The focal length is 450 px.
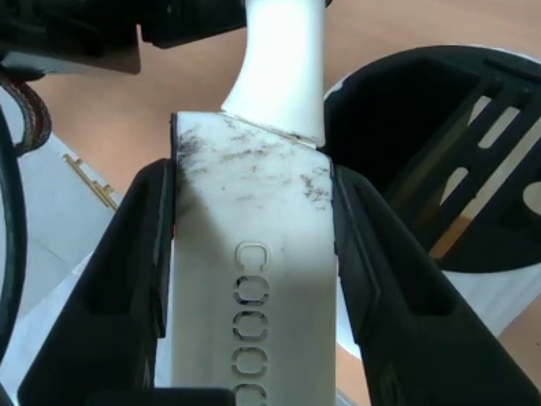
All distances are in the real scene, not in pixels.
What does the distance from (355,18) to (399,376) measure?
24.77 inches

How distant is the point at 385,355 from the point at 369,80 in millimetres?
219

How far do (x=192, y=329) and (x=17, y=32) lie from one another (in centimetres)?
11.0

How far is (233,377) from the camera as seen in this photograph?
4.59 inches

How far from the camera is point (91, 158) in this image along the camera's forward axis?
0.57 m

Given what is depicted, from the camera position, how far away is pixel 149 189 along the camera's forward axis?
4.33 inches

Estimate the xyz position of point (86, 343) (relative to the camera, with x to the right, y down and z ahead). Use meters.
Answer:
(-0.030, 0.023, 0.071)

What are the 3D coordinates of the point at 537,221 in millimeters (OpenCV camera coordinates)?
(121, 8, 219)

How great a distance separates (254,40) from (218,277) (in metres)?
0.07

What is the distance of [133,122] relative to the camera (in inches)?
23.24

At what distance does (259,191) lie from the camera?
0.12 m

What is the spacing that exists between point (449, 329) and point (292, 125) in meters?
0.07

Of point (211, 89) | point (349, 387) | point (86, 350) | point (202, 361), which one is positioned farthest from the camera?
point (211, 89)

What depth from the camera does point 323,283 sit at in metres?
0.12

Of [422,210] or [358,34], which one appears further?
[358,34]

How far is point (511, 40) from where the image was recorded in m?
0.57

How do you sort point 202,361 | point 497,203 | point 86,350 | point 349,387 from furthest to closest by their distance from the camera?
point 349,387
point 497,203
point 202,361
point 86,350

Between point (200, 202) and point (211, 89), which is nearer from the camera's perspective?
point (200, 202)

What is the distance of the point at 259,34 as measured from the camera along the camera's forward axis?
0.13 m

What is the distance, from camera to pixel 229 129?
12.7cm

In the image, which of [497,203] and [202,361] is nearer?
[202,361]

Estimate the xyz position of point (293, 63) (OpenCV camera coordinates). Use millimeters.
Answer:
(6, -40, 129)

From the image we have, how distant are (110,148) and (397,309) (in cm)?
54.8
